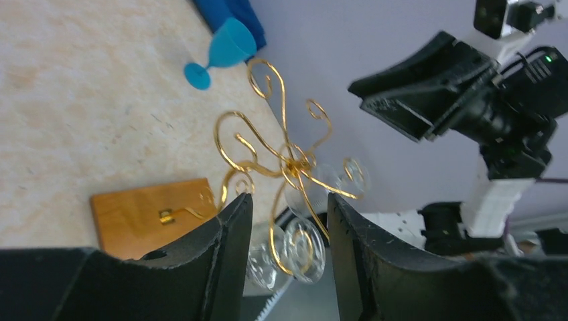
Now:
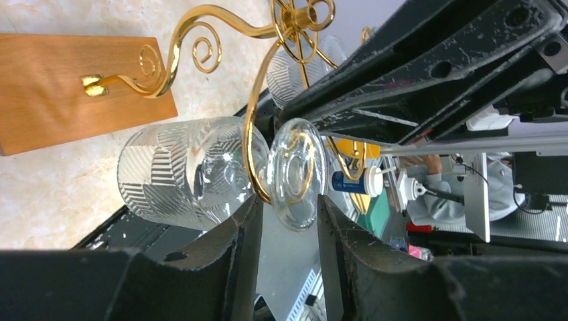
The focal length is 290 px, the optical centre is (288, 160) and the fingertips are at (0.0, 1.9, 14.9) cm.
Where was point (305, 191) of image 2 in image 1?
[310, 261]
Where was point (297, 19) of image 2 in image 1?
[295, 166]
